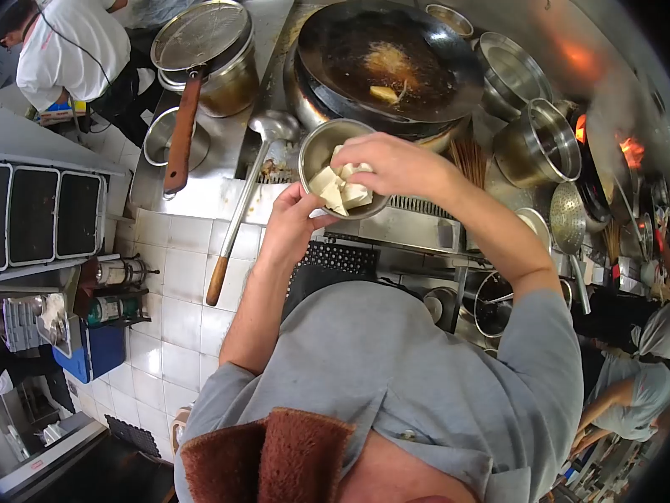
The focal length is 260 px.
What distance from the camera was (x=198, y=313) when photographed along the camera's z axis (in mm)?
1275

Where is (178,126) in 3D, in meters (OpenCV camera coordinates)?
(-0.236, -0.195, 0.306)

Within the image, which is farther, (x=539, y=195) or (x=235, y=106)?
(x=539, y=195)

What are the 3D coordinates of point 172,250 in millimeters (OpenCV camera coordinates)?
(-921, -7, 1250)

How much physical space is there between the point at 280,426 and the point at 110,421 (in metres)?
2.313

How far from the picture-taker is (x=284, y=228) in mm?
326

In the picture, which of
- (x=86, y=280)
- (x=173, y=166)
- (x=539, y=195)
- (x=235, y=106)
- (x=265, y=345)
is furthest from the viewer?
(x=86, y=280)

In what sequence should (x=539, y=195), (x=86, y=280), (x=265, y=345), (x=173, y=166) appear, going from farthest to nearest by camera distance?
(x=86, y=280)
(x=539, y=195)
(x=265, y=345)
(x=173, y=166)

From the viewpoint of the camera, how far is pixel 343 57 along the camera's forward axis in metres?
0.471

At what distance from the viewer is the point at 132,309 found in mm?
1104

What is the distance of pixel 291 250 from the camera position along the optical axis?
1.118 feet

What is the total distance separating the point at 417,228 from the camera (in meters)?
0.582

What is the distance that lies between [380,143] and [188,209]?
49.8cm

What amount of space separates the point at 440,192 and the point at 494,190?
0.497 meters

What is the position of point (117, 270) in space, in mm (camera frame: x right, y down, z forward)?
(-1094, 95, 953)

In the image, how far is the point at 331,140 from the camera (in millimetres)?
397

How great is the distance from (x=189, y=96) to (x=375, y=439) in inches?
20.62

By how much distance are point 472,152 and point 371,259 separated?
2.778ft

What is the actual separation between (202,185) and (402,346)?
0.546 m

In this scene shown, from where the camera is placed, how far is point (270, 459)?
110 millimetres

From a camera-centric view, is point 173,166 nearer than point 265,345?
Yes

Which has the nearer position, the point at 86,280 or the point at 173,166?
the point at 173,166

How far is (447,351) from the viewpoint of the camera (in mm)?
254
